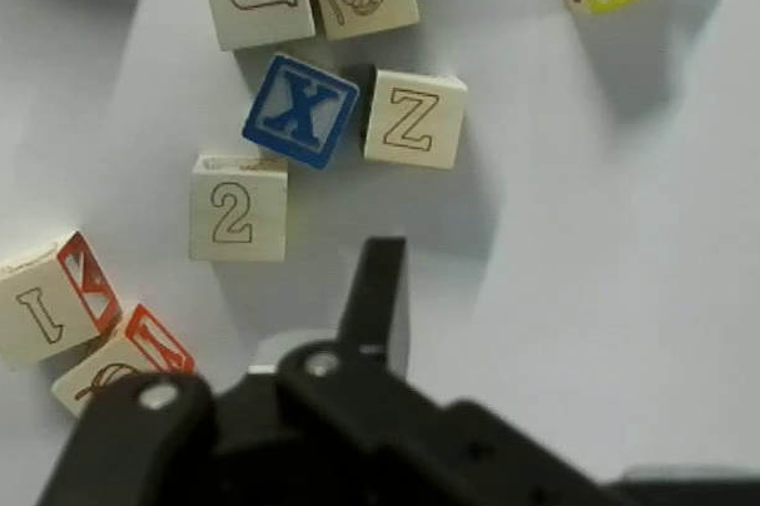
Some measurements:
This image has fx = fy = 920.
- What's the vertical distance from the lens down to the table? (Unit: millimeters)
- The lens's height over the table is 323 millimetres.
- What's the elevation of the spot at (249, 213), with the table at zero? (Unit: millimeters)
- Measured up from the table, the spot at (249, 213) is at 29 millimetres.
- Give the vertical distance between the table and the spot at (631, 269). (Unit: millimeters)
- Measured up from the table, the spot at (631, 269) is at 0 millimetres.
